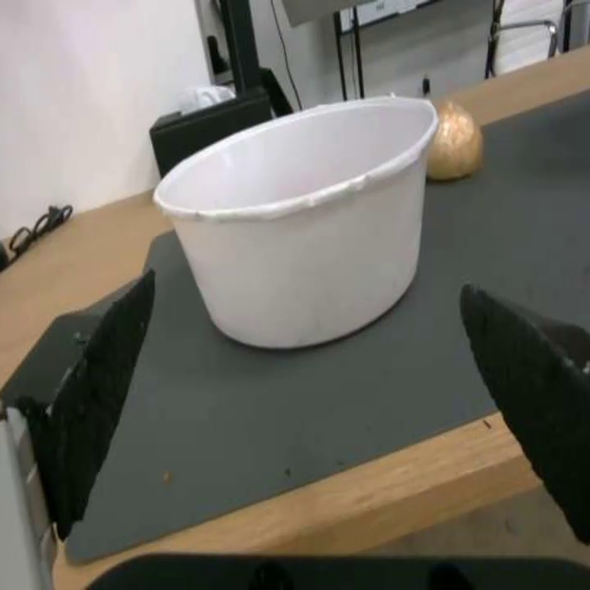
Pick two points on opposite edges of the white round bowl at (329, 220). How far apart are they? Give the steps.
Real size ≈ 16.9 cm
Endpoints: (192, 271), (424, 185)
Apparent size = sqrt((424 - 192)^2 + (271 - 185)^2) = 247 px
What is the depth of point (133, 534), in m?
0.210
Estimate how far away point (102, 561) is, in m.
0.204
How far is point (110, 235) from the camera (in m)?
0.616
